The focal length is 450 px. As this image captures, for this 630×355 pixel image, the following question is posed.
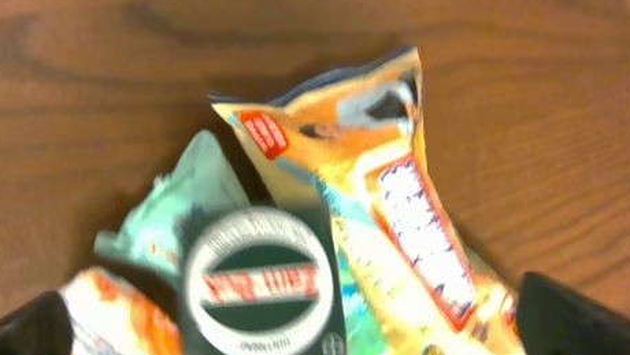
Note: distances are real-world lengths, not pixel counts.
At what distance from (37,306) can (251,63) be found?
0.681ft

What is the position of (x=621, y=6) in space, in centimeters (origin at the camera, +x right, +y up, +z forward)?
(25.7, 14.5, 38.5)

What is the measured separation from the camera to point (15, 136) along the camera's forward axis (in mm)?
217

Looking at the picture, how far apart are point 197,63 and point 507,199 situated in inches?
8.86

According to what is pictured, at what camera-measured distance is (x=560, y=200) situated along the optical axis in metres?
0.332

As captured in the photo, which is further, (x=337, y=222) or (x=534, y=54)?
(x=534, y=54)

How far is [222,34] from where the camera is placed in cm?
26.2

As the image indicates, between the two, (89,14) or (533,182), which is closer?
(89,14)

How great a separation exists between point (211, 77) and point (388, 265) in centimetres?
14.5

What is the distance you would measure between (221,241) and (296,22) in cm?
16.4

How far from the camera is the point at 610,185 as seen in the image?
35.0 centimetres

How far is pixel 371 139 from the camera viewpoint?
218 millimetres

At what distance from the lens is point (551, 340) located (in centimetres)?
8.6

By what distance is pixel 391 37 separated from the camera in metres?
0.303

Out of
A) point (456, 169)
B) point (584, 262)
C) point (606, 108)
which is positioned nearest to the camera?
point (456, 169)

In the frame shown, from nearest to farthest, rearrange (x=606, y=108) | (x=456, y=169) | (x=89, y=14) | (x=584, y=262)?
(x=89, y=14)
(x=456, y=169)
(x=584, y=262)
(x=606, y=108)

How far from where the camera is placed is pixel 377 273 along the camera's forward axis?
20.9 centimetres

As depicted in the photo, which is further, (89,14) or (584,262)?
(584,262)

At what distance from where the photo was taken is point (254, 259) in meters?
0.177

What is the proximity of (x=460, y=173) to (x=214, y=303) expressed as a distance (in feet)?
0.649

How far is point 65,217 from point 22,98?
67 mm

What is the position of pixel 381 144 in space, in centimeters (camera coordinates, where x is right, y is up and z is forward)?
(3.2, 1.6, 21.8)

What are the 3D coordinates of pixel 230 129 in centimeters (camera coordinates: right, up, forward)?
(-4.9, 2.8, 25.6)
